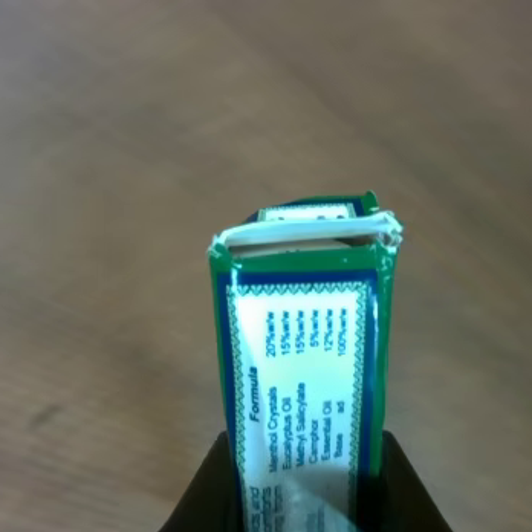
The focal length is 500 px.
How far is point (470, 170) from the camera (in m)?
0.201
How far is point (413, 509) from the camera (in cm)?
6.4
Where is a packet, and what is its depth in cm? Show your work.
Location: (303, 265)
Endpoints: (220, 370), (386, 370)
Apparent size = 386 − 220 = 166 px
Real size ≈ 2.1 cm
Distance from the camera = focal length × real size ÷ apparent size = 500 × 2.1 ÷ 166 = 6.3 cm
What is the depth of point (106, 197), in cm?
13.1
